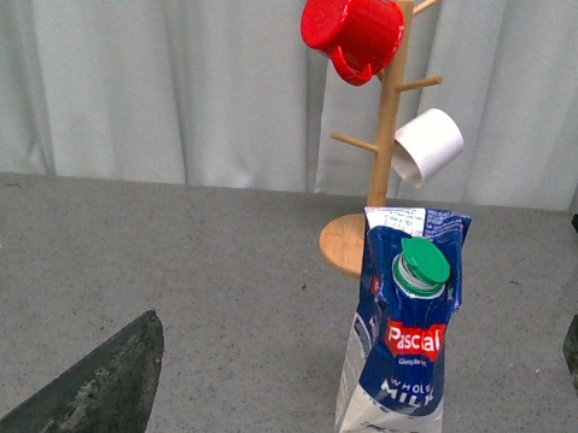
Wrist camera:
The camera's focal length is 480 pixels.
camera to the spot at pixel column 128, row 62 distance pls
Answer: 26.1 in
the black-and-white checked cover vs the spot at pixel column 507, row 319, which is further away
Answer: I don't see the black-and-white checked cover anywhere in the frame.
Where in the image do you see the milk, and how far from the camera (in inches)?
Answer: column 403, row 367, 10.3 in
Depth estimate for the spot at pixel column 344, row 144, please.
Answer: 27.0 in
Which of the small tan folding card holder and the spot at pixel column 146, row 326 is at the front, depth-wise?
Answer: I can't tell, because I don't see any small tan folding card holder.
